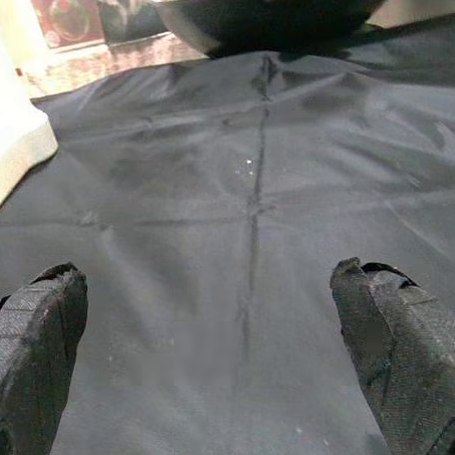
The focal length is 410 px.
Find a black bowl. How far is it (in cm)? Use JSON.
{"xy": [219, 27], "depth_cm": 49.0}
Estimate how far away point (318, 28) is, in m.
0.458
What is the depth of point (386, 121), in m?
0.298
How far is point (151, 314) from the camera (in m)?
0.213
